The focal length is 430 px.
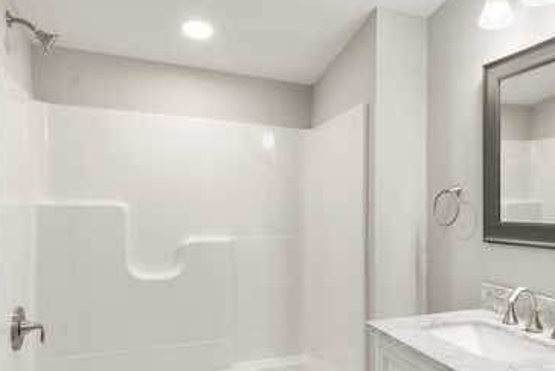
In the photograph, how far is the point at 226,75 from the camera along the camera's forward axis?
298 centimetres

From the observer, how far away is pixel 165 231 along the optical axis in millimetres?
2755

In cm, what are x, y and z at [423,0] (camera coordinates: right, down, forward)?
(73, -92, 211)

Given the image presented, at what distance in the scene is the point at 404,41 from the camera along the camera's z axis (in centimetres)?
219

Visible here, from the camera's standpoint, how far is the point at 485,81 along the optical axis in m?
1.79

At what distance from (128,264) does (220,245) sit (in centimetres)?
53

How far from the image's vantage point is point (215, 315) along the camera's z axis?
2767 millimetres

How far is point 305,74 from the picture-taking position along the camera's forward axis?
2.94 m

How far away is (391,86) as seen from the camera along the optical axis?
2.14 metres

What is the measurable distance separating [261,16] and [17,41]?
1177mm

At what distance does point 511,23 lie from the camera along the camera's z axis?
5.44 ft

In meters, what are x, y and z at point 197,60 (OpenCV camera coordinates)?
(-0.47, -0.76, 2.82)

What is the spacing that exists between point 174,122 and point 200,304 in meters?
1.13

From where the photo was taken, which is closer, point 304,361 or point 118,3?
point 118,3

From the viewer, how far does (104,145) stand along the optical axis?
2686 millimetres

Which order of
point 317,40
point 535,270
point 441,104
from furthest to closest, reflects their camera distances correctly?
point 317,40, point 441,104, point 535,270

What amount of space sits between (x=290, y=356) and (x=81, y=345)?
1235 millimetres

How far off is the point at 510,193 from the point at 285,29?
1.49 metres

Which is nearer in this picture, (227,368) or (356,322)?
(356,322)

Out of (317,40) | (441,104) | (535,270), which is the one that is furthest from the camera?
(317,40)

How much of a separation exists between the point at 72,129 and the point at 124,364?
136cm

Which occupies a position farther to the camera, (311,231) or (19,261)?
(311,231)

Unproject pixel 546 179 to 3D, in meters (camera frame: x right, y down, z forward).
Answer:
(1.02, -0.02, 1.49)
